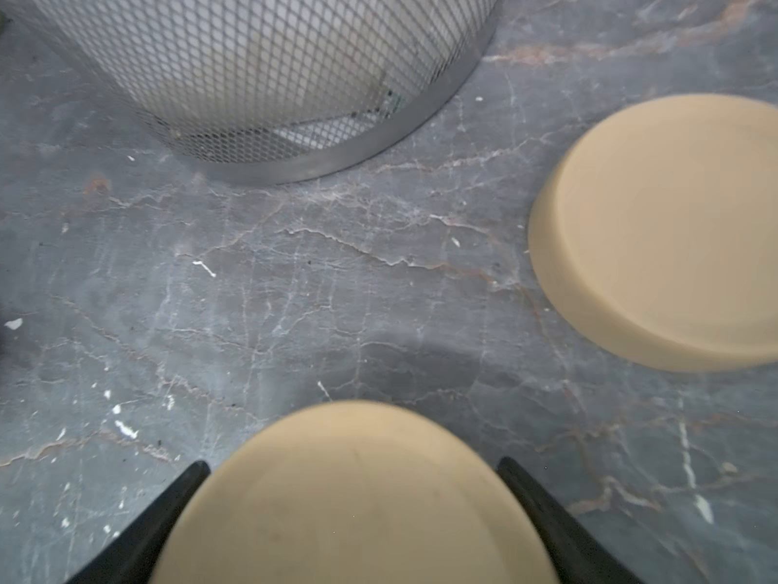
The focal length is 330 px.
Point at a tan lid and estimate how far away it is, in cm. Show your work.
Pixel: (678, 234)
Endpoints: (679, 96), (679, 370)
Size in the image = 370 − 96 = 274 px
Physical size ≈ 8.3 cm
Distance = focal length × physical size ÷ size in the image = 330 × 8.3 ÷ 274 = 10.0 cm
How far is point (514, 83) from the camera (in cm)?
14.6
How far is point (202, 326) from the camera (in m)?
0.15
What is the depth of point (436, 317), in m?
0.13
